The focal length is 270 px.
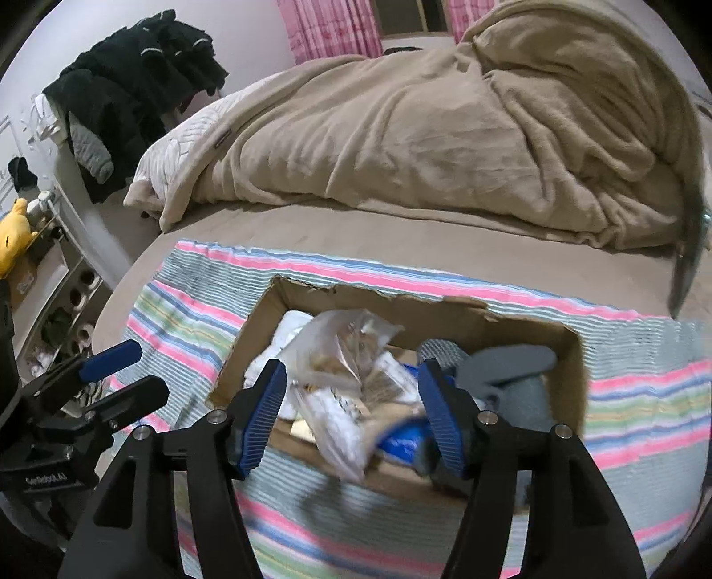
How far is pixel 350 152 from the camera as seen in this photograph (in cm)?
36.7

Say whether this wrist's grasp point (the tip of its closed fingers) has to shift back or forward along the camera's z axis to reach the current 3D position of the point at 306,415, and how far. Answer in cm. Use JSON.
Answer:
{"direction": "forward", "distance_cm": 4.8}

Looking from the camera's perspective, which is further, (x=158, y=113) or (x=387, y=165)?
(x=158, y=113)

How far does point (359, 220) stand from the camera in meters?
0.420

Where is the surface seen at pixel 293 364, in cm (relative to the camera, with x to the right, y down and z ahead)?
(-4.0, 5.0, 18.3)

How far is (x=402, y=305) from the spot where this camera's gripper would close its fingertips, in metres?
0.081

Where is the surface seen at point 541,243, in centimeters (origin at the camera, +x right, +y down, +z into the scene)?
(26.9, -6.8, 31.9)

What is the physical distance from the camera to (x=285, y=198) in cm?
49.1

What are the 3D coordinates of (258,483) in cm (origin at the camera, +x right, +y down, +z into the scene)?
(-8.0, 16.3, 18.2)

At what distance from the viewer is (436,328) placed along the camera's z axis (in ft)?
0.652

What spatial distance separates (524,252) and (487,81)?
28.5cm

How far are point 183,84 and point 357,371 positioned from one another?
1.706 m

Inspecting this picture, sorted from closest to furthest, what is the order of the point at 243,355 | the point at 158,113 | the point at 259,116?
the point at 243,355 < the point at 259,116 < the point at 158,113

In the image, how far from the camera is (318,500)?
0.543 ft

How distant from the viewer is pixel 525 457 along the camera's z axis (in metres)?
0.059

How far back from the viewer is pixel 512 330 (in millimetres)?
167

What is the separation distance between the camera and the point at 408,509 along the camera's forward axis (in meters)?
0.149

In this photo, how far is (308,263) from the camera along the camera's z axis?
1.039ft

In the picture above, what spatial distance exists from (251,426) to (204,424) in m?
0.016

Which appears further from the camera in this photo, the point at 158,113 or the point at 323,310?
the point at 158,113

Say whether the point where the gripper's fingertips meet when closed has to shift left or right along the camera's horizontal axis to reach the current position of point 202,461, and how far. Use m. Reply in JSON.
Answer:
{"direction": "left", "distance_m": 0.042}

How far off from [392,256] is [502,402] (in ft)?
0.798

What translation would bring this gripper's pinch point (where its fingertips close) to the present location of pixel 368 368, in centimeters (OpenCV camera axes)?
(0.9, 1.4, 4.5)

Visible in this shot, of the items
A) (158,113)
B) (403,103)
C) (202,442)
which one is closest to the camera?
(202,442)

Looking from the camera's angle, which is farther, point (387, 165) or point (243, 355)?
point (387, 165)

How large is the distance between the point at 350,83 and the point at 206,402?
1.875ft

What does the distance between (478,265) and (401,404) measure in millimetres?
231
